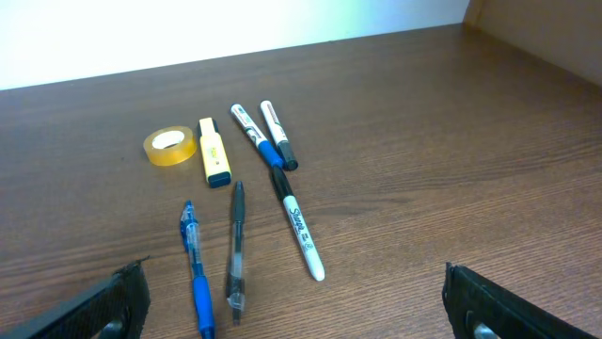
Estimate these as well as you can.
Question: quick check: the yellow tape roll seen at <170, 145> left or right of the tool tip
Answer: left

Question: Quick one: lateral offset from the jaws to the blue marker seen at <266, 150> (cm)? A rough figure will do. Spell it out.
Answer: left: four centimetres

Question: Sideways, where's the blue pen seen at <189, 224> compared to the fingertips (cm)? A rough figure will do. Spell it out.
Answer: left: ten centimetres

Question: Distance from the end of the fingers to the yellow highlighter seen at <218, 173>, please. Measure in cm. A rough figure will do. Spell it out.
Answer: twenty-four centimetres

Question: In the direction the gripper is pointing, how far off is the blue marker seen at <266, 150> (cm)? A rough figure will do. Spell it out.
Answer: twenty-five centimetres

